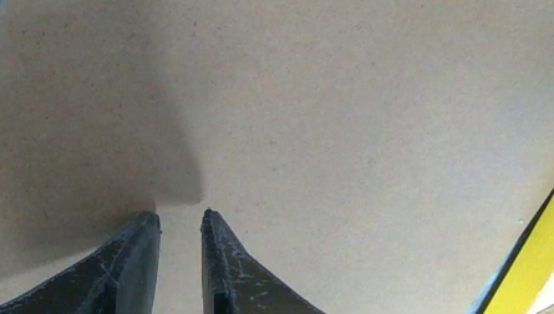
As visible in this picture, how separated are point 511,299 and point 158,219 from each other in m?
0.273

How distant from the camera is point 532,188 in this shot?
303 mm

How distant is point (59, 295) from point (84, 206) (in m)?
0.055

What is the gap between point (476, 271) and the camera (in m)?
0.320

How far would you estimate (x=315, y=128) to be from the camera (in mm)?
174

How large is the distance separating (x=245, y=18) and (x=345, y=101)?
2.07 inches

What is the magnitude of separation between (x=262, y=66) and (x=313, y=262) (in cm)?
9.7

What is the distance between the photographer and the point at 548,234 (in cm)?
32.6

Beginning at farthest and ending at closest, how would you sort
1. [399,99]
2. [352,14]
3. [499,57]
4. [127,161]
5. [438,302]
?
1. [438,302]
2. [499,57]
3. [399,99]
4. [352,14]
5. [127,161]

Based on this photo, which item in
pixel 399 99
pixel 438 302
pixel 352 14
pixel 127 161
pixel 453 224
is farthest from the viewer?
pixel 438 302

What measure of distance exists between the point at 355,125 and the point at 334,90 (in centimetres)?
2.1

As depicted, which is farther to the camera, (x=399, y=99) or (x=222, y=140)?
(x=399, y=99)

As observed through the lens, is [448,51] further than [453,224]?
No

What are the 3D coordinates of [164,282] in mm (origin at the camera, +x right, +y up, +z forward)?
(-36, -40, 169)

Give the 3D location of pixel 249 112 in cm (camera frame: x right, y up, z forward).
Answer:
(-0.8, 1.2, 15.2)

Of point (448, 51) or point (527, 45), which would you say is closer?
point (448, 51)

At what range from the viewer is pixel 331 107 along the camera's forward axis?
0.568 ft

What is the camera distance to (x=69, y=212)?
13.2 centimetres

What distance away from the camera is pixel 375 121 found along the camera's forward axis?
190mm

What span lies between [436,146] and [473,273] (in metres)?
0.129

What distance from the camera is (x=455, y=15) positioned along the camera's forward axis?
18.5 cm

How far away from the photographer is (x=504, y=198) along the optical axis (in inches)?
11.38

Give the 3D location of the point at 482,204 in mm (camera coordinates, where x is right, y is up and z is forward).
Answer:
(98, -23, 278)
